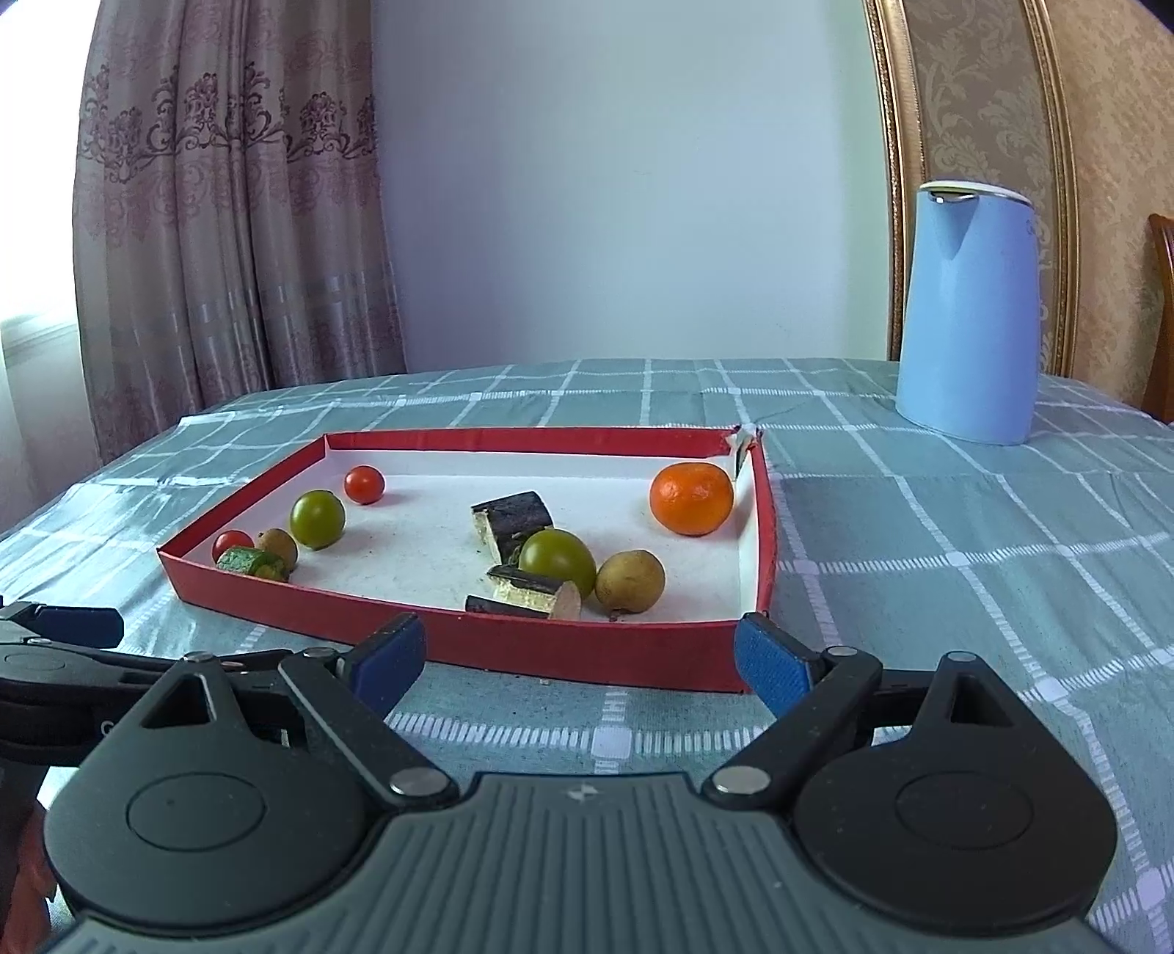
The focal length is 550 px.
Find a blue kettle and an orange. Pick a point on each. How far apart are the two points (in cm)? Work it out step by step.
Blue kettle: at (968, 379), depth ≈ 38.6 cm
Orange: at (690, 498), depth ≈ 28.1 cm
Offset in the image plane ≈ 29.8 cm
Depth offset = 38.6 - 28.1 = 10.5 cm
Distance = √(offset in the image plane² + depth offset²) = √(29.8² + 10.5²) = 31.6 cm
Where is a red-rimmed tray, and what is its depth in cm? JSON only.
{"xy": [409, 551], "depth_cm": 29.8}
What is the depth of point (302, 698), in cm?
7.1
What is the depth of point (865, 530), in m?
0.283
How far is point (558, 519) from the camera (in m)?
0.320
